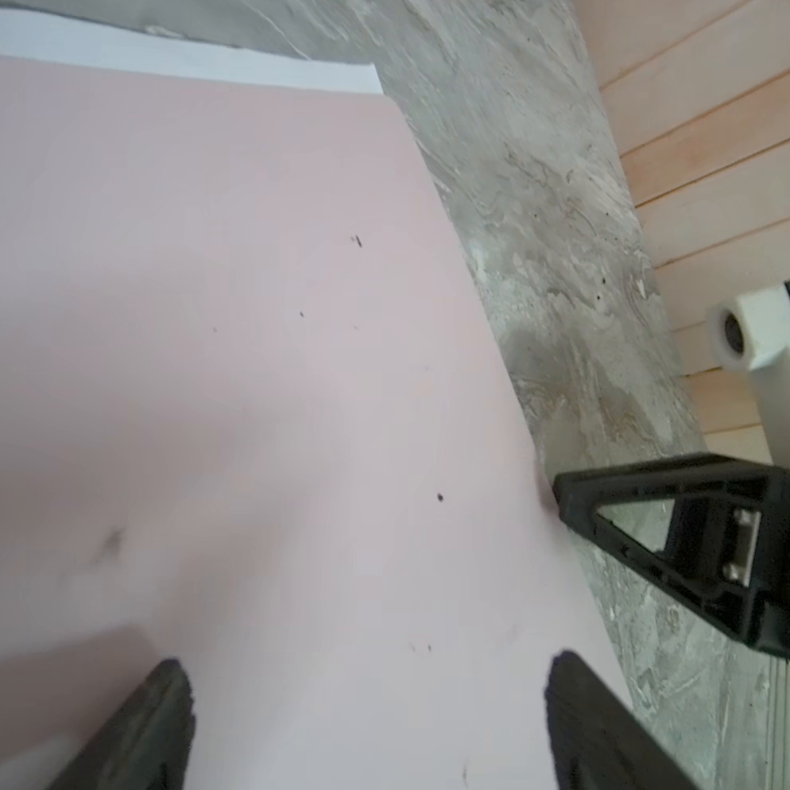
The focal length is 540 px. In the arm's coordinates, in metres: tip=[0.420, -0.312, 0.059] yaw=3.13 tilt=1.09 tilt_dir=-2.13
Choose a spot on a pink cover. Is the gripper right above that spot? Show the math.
Pink cover: pixel (67, 390)
Where the gripper would land: (232, 674)
Error right in the picture ≈ -0.046 m
Error up in the picture ≈ 0.050 m
Picture right, in the arm's axes = (cos(yaw), sin(yaw)) = (cos(3.13), sin(3.13)) = (-1.000, 0.012)
Picture up, in the arm's axes = (-sin(yaw), cos(yaw)) = (-0.012, -1.000)
Move = error right × picture right + error up × picture up = -0.046 × (-1.000, 0.012) + 0.050 × (-0.012, -1.000) = (0.045, -0.051) m
Target = tip + move = (0.420, -0.312) + (0.045, -0.051) = (0.465, -0.363) m
Length of the move = √(0.045² + (-0.051)²) = 0.068 m
Lined up (within 0.02 m)? 0.068 ≥ 0.02, so no
